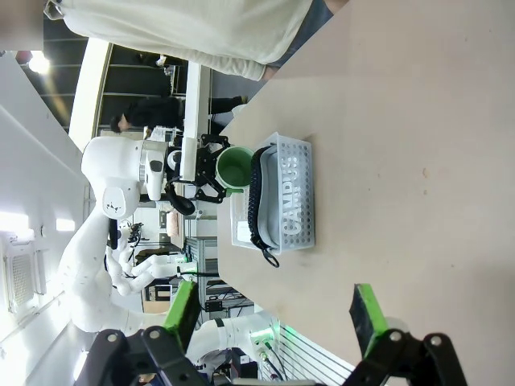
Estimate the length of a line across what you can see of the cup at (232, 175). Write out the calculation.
Physical span ≈ 10.2 cm
Edge pixels: (230, 194), (236, 146)
Span in the image = √((236 − 230)² + (194 − 146)²) = 48 px
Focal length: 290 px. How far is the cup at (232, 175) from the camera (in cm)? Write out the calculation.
Depth = focal length × physical span ÷ span in the image = 290 × 10.2 ÷ 48 = 61.6 cm
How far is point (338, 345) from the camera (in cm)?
43.1
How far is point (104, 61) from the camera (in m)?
4.12
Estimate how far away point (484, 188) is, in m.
0.22
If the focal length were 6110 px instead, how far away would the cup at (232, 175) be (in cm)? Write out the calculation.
Depth = focal length × physical span ÷ span in the image = 6110 × 10.2 ÷ 48 = 1298.4 cm
